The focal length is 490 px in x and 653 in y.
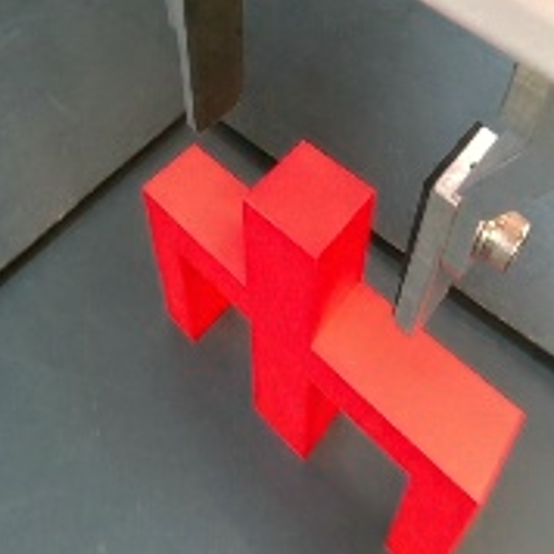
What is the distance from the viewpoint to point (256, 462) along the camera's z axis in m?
0.217

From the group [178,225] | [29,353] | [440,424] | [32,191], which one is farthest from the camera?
[32,191]

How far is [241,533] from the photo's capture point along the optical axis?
0.201 metres

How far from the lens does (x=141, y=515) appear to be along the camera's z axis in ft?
0.674

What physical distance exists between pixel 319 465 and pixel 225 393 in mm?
52

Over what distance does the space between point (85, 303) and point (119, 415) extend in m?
0.058

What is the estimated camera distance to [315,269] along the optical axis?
0.476ft

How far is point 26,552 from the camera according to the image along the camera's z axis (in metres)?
0.197

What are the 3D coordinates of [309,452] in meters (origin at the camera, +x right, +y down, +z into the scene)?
(0.015, 0.060, 0.219)

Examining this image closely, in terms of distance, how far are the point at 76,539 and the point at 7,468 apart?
1.73 inches

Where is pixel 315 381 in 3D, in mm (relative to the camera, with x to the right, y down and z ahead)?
(14, 28, 176)

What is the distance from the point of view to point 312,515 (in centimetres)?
20.6

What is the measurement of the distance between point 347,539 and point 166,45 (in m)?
0.258

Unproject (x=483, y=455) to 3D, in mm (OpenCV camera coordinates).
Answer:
(63, 41, 147)

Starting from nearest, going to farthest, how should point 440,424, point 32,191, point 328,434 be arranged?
1. point 440,424
2. point 328,434
3. point 32,191

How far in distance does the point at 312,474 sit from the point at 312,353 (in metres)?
0.066

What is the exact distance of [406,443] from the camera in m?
0.152

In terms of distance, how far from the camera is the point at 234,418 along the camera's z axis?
22.9cm

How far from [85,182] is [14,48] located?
66 mm

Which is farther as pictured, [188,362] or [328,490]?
[188,362]

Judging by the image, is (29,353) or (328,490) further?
(29,353)

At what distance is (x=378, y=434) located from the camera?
6.36 inches

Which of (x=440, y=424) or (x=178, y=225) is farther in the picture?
(x=178, y=225)
